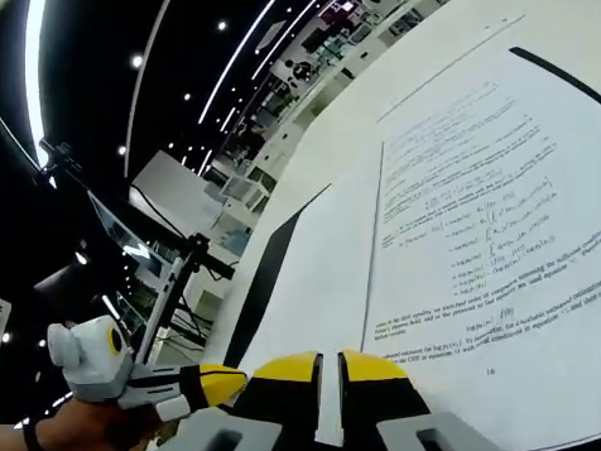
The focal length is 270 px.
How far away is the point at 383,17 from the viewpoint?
10.073 feet

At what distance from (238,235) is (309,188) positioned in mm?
3740

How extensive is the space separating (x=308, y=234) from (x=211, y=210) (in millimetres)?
4352

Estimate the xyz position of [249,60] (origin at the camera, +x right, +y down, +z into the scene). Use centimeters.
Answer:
(-116.7, -355.4, 488.6)

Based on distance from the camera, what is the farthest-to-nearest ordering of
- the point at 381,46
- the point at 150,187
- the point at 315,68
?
1. the point at 315,68
2. the point at 150,187
3. the point at 381,46

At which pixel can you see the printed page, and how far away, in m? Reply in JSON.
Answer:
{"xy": [504, 234], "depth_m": 0.100}

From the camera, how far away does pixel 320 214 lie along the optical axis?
0.34m

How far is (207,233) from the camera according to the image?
4.24 m

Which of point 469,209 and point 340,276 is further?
point 340,276

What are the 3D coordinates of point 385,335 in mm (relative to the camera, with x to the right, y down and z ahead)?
(46, 61, 133)

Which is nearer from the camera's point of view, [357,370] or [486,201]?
[357,370]

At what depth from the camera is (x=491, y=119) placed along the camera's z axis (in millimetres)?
146

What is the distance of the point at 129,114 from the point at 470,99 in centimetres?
398.6

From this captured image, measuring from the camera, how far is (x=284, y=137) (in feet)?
8.72

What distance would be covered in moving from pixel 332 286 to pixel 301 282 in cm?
6.7

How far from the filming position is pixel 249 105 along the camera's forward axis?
509.6cm

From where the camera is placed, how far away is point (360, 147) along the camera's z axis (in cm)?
37.5

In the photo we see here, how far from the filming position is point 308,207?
404 mm
